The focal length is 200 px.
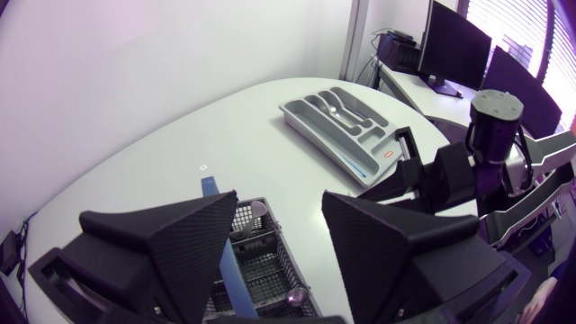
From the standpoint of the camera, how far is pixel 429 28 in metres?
0.727

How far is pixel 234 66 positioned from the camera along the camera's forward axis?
726mm

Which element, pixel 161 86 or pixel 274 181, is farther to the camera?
pixel 161 86

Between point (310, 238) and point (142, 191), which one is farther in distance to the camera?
point (142, 191)

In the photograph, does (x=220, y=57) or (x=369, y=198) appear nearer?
(x=369, y=198)

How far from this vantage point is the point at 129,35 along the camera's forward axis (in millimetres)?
388

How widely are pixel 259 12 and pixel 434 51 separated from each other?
0.959 meters

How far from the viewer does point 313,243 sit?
373 millimetres

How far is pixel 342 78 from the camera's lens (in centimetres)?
93.9

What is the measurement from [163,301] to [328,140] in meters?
0.585

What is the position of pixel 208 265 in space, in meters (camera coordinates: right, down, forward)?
(-0.029, 0.049, 0.070)

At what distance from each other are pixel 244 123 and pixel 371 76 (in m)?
1.219

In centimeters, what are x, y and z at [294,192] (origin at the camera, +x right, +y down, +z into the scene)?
(3.5, 10.4, 46.3)

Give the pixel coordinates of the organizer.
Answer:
(337,121)

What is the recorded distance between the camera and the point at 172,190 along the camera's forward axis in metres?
0.445

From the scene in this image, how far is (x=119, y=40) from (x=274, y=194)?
1.953 feet

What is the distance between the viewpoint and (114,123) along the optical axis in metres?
0.487

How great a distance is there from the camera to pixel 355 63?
86.2cm
